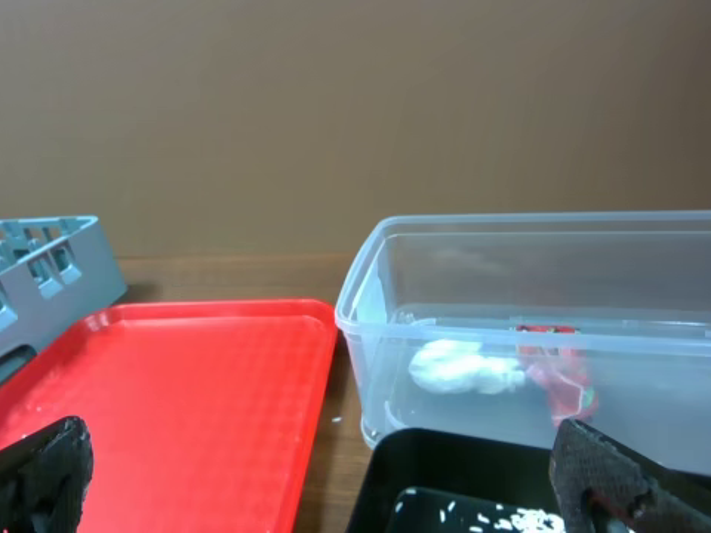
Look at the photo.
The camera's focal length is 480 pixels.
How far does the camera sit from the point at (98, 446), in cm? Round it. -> Roughly 35 cm
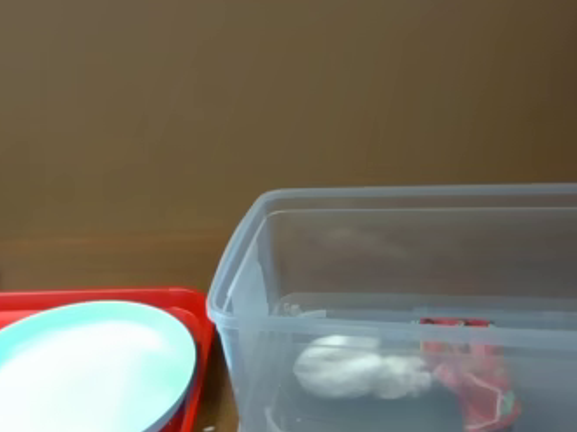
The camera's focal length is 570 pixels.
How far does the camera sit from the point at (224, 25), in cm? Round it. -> Roughly 54 cm
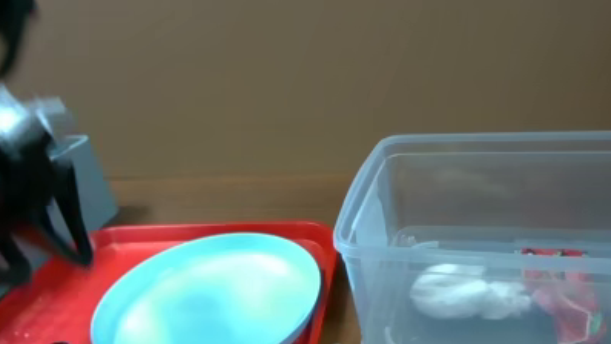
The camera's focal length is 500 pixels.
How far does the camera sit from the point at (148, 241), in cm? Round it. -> Roughly 53 cm
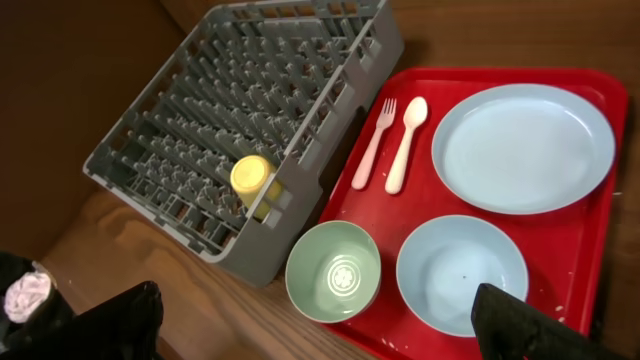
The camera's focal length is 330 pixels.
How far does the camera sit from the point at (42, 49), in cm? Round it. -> Roughly 68 cm
